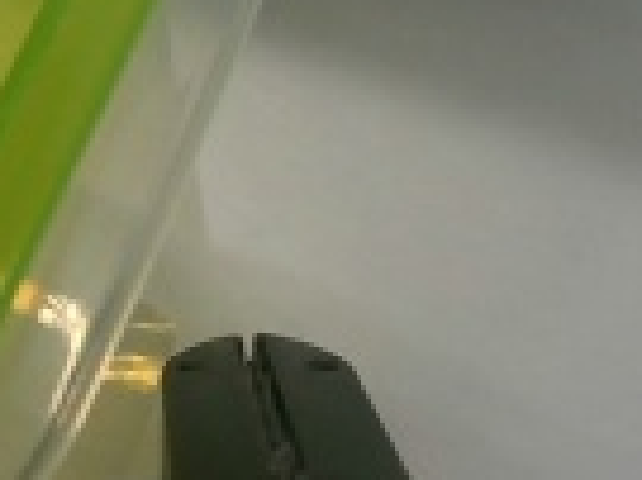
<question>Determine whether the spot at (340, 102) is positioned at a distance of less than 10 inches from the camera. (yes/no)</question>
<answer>yes</answer>
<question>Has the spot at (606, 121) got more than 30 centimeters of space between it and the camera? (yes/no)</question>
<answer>no</answer>
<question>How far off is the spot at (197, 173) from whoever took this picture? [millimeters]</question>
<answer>It's roughly 134 millimeters from the lens.</answer>
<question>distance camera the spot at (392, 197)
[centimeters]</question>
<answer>13.5 centimeters or so.</answer>
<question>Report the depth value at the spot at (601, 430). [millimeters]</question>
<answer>About 116 millimeters.</answer>
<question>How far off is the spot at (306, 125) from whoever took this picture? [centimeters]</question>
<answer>14.3 centimeters.</answer>
